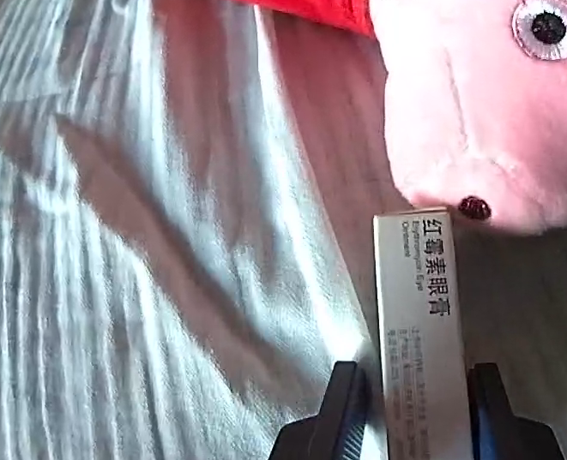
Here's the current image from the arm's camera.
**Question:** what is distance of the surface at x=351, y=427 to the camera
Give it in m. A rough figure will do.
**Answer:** around 0.10 m

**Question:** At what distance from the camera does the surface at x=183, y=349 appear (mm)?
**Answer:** around 136 mm

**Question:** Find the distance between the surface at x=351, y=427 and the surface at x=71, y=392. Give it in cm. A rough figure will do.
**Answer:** around 9 cm

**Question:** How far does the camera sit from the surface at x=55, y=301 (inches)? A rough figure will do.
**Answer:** around 6 in

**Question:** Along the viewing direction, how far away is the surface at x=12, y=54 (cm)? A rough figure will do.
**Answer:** around 21 cm

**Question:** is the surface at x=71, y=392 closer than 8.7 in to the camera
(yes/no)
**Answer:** yes

